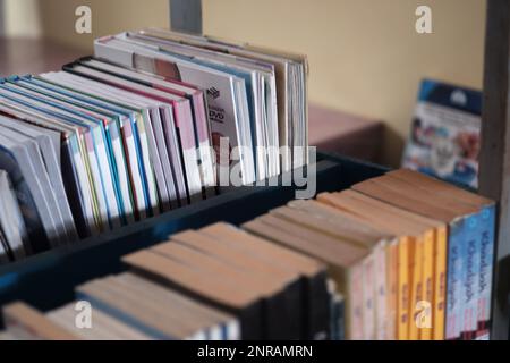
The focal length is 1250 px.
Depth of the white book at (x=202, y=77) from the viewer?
1.57 m
